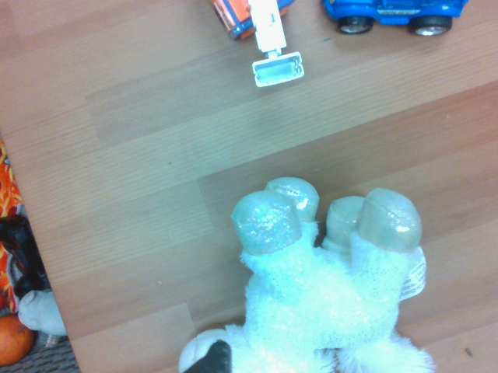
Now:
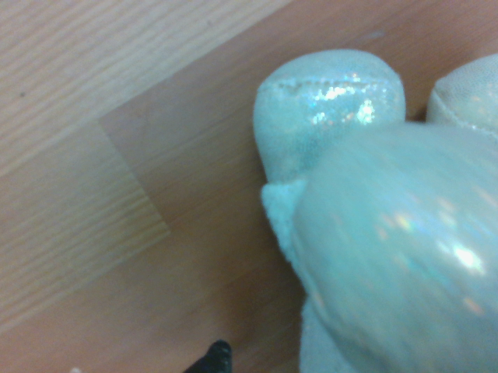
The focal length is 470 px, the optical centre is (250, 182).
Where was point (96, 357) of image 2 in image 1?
[170, 278]
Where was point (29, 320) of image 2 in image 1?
[147, 255]
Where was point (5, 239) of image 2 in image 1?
[147, 218]
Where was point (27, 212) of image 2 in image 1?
[159, 209]
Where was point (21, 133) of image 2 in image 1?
[166, 178]
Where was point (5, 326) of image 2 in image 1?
[136, 255]
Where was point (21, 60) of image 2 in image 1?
[173, 150]
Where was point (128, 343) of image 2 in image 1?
[184, 275]
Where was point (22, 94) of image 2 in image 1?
[170, 163]
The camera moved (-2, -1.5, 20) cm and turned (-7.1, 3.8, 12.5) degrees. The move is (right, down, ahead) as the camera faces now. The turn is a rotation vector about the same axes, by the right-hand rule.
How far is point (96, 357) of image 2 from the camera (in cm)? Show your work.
In image 1: (170, 278)
Lens distortion: small
With the camera's turn undone = (170, 278) rotated by (7.1, -3.8, -12.5) degrees = (156, 238)
Disparity in y = 238 - 357 = -119 px
Pixels from centre = 238 - 182 = 56 px
Depth = (focal length × move down - pixels from centre × move ahead) / disparity = (470 × (-1.5) - 56 × 20) / (-119) = (-705 - 1120) / (-119) = -1825 / (-119) = 15.3 cm
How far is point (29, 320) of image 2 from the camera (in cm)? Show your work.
In image 1: (147, 255)
Lens distortion: small
With the camera's turn undone = (147, 255) rotated by (7.1, -3.8, -12.5) degrees = (128, 221)
Disparity in x = 128 - 29 = 99 px
Pixels from centre = 128 - 250 = -122 px
Depth = (focal length × move right - pixels from centre × move ahead) / disparity = (470 × (-2) - (-122) × 20) / 99 = (-940 - (-2440)) / 99 = 1500 / 99 = 15.2 cm
